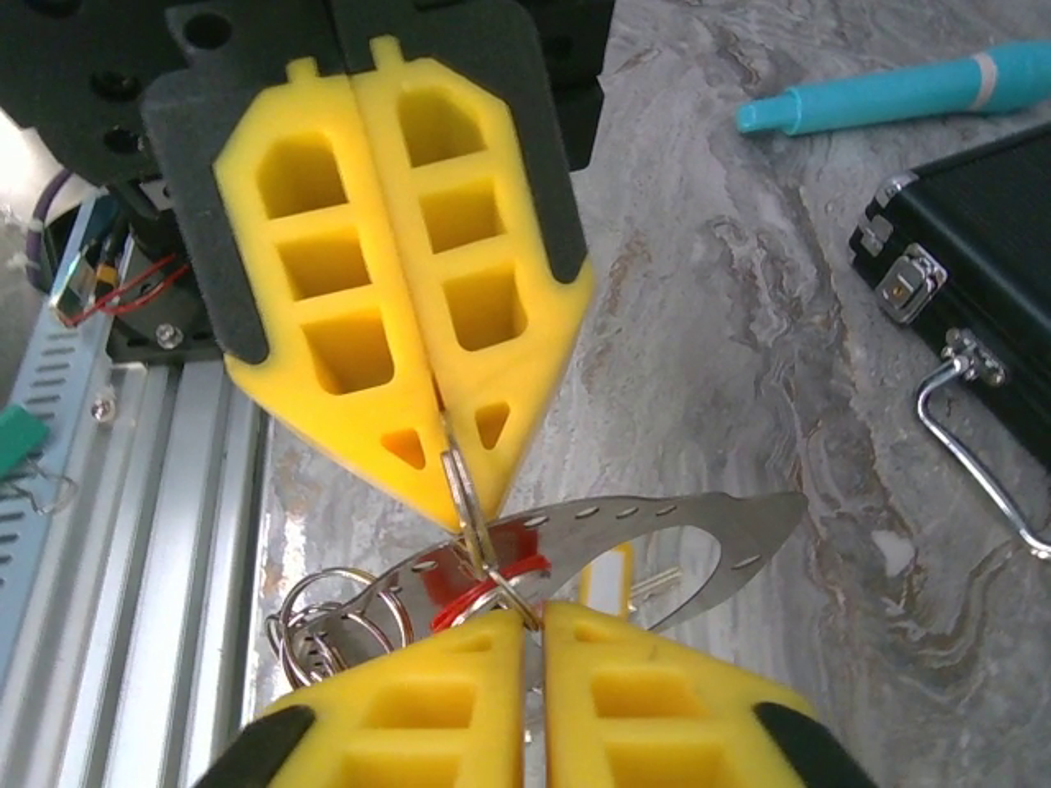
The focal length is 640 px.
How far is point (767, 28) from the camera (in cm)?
53.4
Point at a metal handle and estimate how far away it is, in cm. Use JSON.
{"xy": [958, 368], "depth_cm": 31.8}
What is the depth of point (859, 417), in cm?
33.3
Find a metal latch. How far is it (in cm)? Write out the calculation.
Pixel: (917, 274)
Edge pixels: (890, 268), (927, 301)
Size in the image = sqrt((927 - 890)^2 + (301 - 268)^2) = 50 px
Actual size ≈ 2.6 cm
Distance = focal length * actual size / size in the image = 640 * 2.6 / 50 = 33.3 cm
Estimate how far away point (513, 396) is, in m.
0.09
